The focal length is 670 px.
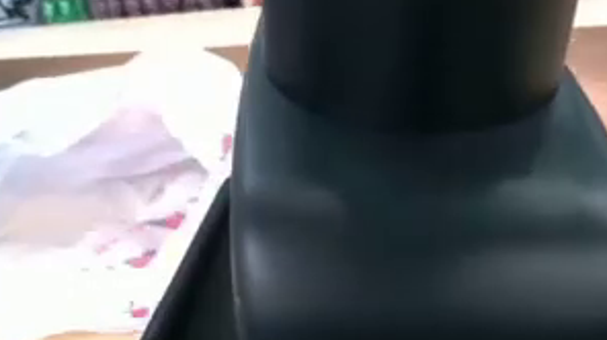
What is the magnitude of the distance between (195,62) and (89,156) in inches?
8.19

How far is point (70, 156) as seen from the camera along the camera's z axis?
716 millimetres

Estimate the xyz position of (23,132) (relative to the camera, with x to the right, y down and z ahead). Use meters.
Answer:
(-0.278, -0.037, 0.680)

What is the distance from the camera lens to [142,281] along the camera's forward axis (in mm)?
559

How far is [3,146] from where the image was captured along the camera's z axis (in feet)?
2.20

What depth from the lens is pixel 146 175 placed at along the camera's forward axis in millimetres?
747

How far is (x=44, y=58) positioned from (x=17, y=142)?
0.696ft

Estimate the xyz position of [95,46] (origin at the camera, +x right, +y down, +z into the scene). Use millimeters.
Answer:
(-232, -138, 769)

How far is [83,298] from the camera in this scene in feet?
1.80

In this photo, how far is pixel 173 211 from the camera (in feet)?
2.27

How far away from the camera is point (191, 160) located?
722 mm

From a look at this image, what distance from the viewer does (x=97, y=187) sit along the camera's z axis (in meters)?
0.74

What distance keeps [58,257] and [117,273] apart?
0.09 metres

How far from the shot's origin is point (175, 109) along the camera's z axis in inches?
23.99

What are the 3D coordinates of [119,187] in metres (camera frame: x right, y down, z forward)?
(-0.200, 0.020, 0.740)
